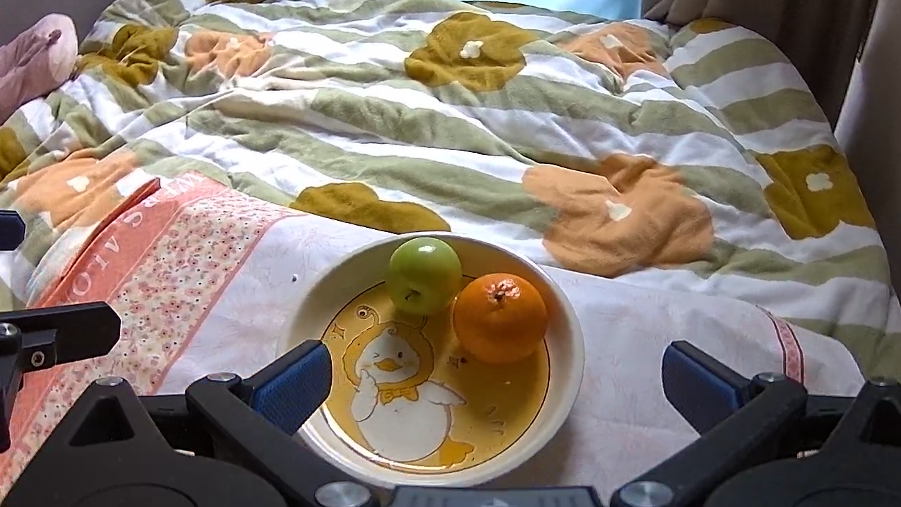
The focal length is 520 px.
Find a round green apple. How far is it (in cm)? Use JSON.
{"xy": [425, 274], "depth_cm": 34.4}
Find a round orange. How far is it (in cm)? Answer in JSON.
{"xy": [500, 317], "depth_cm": 31.5}
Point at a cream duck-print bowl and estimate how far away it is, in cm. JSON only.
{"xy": [569, 351], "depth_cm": 32.4}
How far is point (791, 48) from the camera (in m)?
1.13
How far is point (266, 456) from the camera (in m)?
0.06
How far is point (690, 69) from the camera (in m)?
1.02
